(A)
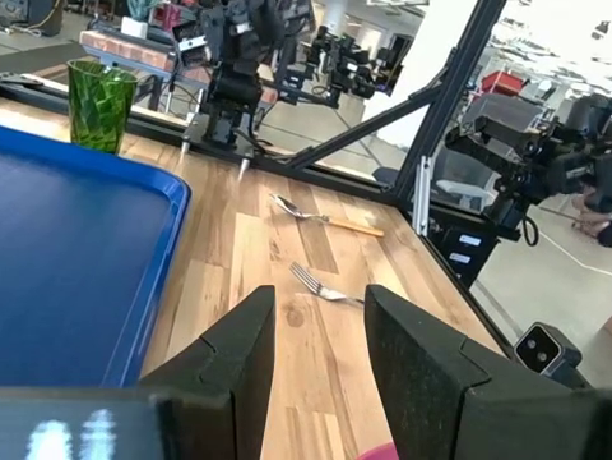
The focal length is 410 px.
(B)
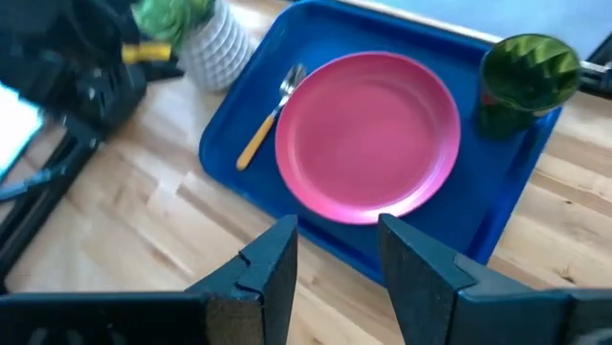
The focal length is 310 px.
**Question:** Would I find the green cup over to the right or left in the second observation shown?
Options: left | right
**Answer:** right

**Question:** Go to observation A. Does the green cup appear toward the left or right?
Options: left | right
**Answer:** left

